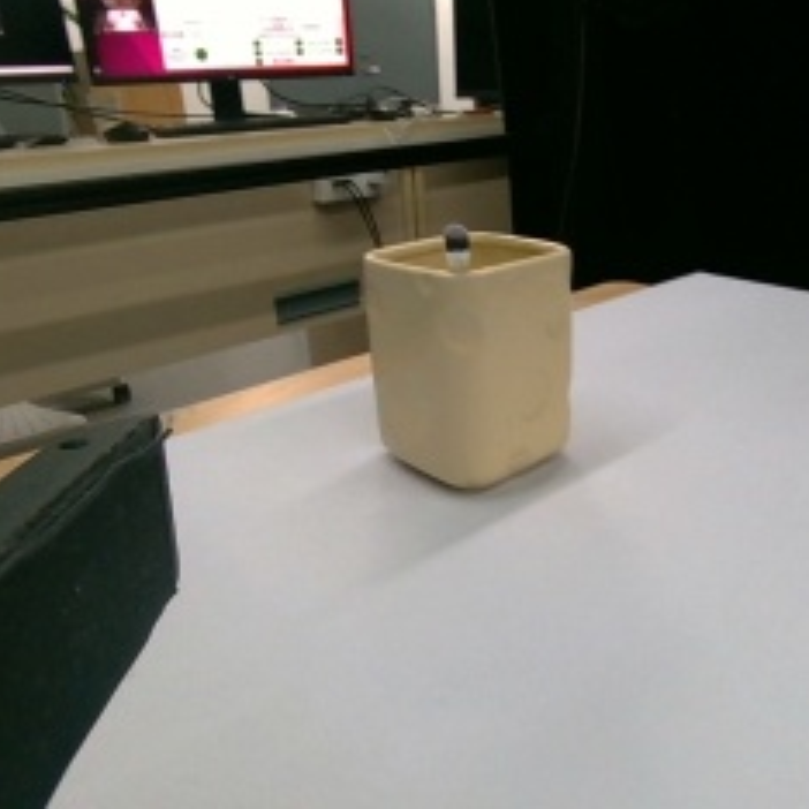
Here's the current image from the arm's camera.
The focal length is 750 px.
What width must the gripper clear to close on the cup located at 471,364 (cm)? A rough figure will do. Digits only.
10

Of the two, the desk located at 70,240 and the cup located at 471,364, which one is farther back?
desk

